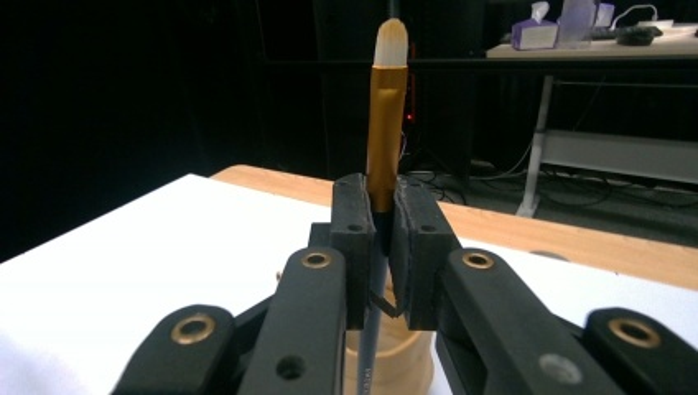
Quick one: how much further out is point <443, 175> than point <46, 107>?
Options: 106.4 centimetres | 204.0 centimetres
106.4 centimetres
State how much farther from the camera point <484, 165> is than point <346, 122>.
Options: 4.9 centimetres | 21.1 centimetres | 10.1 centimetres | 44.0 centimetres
44.0 centimetres
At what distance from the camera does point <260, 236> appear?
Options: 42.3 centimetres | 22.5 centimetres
42.3 centimetres
